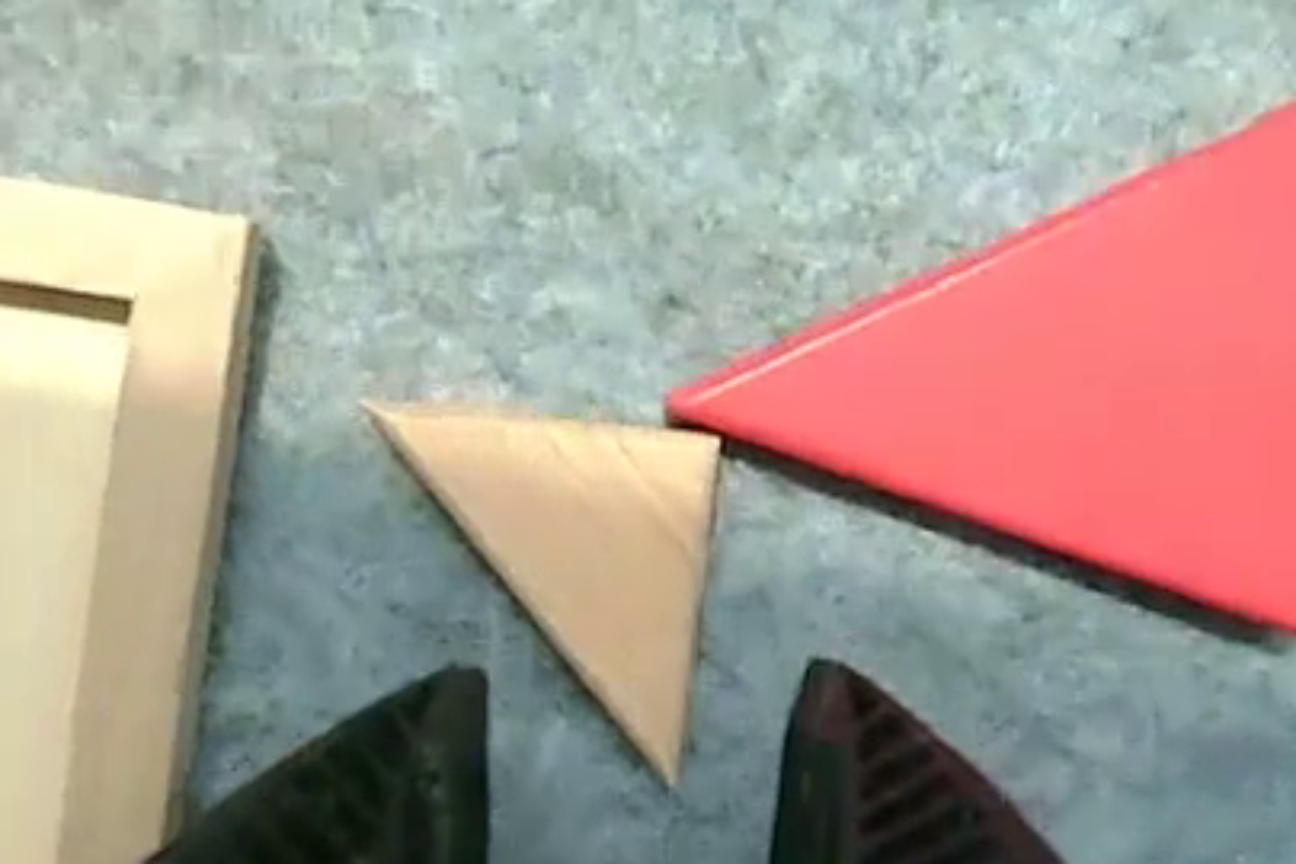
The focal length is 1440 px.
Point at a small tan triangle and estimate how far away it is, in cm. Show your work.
Pixel: (596, 520)
Opposite edges: (516, 598), (715, 437)
Size in the image = √((715 - 516)² + (598 - 437)²) = 256 px
Actual size ≈ 2.5 cm
Distance = focal length · actual size / size in the image = 1440 · 2.5 / 256 = 14.1 cm
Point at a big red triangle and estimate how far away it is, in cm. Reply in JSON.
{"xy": [1185, 372], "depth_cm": 13.8}
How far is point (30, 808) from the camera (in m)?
0.146
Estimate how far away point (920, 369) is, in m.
0.138
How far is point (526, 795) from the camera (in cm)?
15.0
